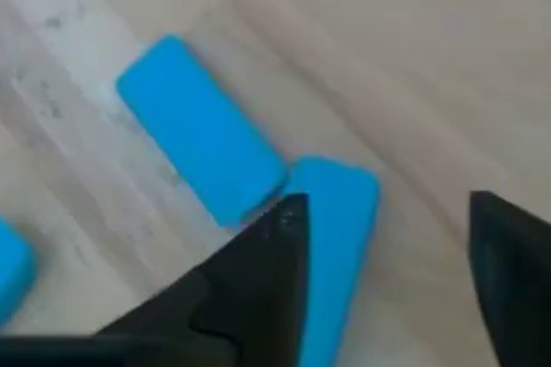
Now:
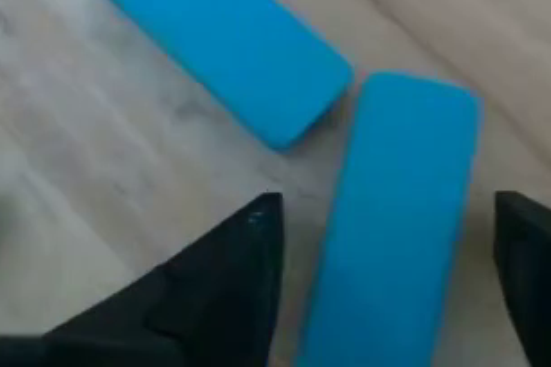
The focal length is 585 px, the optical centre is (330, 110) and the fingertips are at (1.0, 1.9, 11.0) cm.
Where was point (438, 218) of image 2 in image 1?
[341, 271]
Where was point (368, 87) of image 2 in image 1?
[297, 169]
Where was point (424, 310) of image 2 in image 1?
[326, 337]
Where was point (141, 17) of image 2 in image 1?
[143, 112]
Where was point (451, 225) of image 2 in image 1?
[352, 270]
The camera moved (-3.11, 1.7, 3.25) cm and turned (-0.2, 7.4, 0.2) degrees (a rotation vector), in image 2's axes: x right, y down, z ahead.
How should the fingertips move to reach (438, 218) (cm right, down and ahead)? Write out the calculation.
Same point in image 1: (341, 271)
Lens distortion: small
Corrected for the turn = (341, 271) rotated by (0.2, -7.4, -0.2) degrees = (266, 270)
Disparity in x = 266 - 438 = -172 px
Pixels from centre = 266 - 330 = -64 px
Depth = (focal length * move right - pixels from centre * move ahead) / disparity = (585 * (-3.11) - (-64) * 3.25) / (-172) = (-1819.35 - (-208)) / (-172) = -1611.35 / (-172) = 9.4 cm
Right of the camera = (x - centre x) * depth / focal length = (438 - 330) * 9.4 / 585 = 1.7 cm
Down from the camera = (y - centre y) * depth / focal length = (218 - 110) * 9.4 / 585 = 1.7 cm
From the fingertips = (right, down, depth) - fingertips = (1.7, 1.7, 9.4) - (1.0, 1.9, 11.0) = (0.7, -0.2, -1.6) cm
Would closing now pinch that exact spot? yes
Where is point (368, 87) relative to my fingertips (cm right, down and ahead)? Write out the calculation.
Same point in image 1: (297, 169)
Lens distortion: small
Corrected for the turn = (297, 169) rotated by (0.2, -7.4, -0.2) degrees = (220, 168)
Disparity in x = 220 - 368 = -148 px
Pixels from centre = 220 - 330 = -110 px
Depth = (focal length * move right - pixels from centre * move ahead) / disparity = (585 * (-3.11) - (-110) * 3.25) / (-148) = (-1819.35 - (-357.5)) / (-148) = -1461.85 / (-148) = 9.9 cm
Right of the camera = (x - centre x) * depth / focal length = (368 - 330) * 9.9 / 585 = 0.6 cm
Down from the camera = (y - centre y) * depth / focal length = (87 - 110) * 9.9 / 585 = -0.4 cm
From the fingertips = (right, down, depth) - fingertips = (0.6, -0.4, 9.9) - (1.0, 1.9, 11.0) = (-0.4, -2.3, -1.1) cm
Would closing now pinch that exact spot? no
